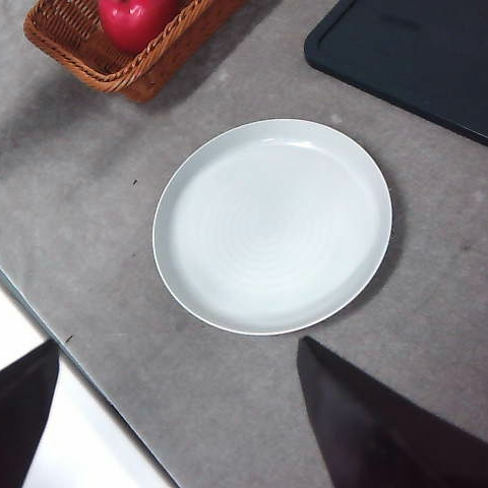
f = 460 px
One statement says the dark tray at pixel (421, 55) is right of the image centre; another says it is left. Which should be accepted, the second or the first?
A. the second
B. the first
B
If the camera pans right, will the dark tray at pixel (421, 55) drift toward the middle of the frame?
A. no
B. yes
B
